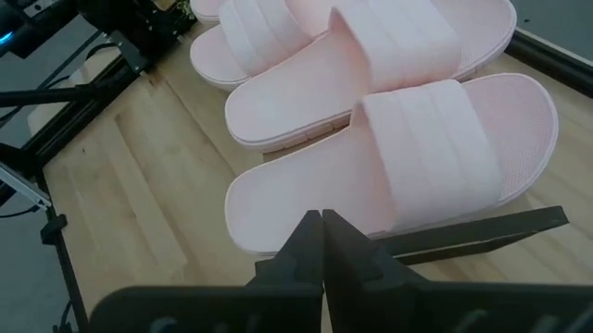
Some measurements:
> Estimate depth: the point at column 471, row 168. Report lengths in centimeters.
18.7 cm
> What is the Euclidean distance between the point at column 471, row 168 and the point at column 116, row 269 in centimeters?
53.5 cm
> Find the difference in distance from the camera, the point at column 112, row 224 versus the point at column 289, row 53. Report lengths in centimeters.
24.1 cm
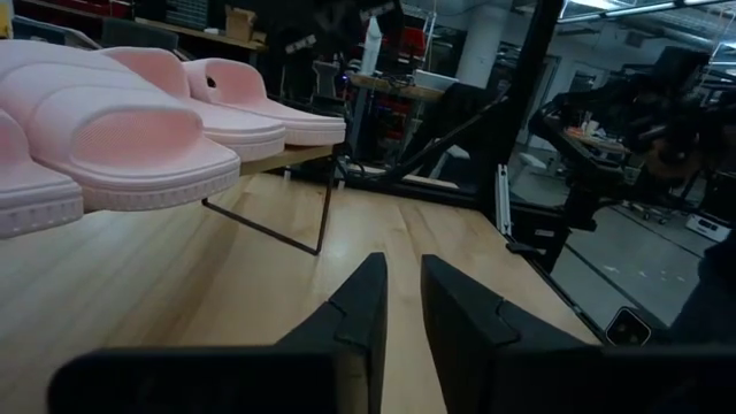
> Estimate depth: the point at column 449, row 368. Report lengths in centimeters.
8.0 cm
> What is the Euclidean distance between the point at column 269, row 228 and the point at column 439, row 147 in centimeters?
39.0 cm
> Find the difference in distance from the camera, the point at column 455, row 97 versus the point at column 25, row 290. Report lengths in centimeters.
191.1 cm
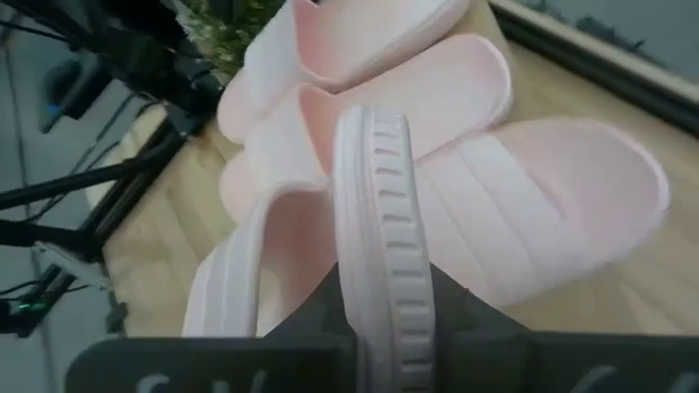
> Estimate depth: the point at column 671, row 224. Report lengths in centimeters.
30.4 cm
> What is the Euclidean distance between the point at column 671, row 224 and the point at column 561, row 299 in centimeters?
11.0 cm
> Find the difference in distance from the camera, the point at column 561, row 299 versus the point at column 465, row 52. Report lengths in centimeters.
8.1 cm
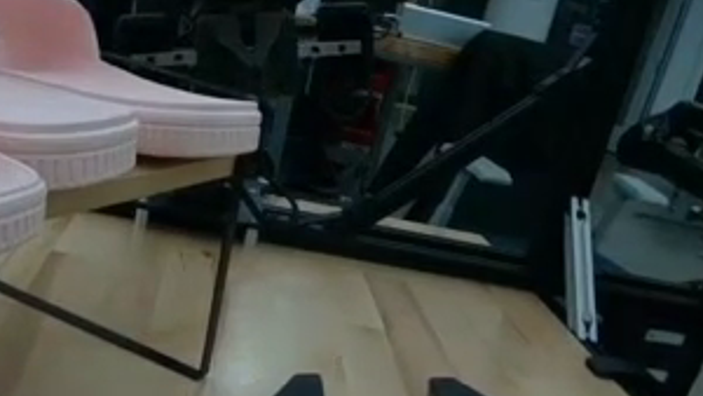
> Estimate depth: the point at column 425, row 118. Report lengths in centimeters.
238.6 cm
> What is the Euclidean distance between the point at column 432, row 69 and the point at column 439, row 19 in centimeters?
16.2 cm
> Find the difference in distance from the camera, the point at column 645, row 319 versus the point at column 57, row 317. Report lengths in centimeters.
33.4 cm
